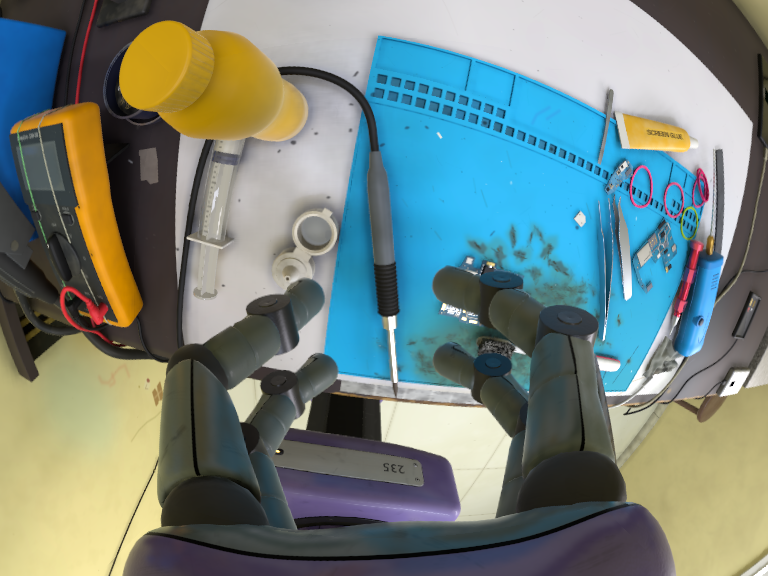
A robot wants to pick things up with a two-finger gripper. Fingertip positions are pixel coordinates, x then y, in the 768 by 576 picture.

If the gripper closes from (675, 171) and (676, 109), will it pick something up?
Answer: Yes

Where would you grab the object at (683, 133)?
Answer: [[655, 109], [659, 162]]

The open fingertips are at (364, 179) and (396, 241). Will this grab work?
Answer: No

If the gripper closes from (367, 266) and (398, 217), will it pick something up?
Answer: No

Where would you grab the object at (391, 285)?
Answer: [[354, 250], [410, 234]]

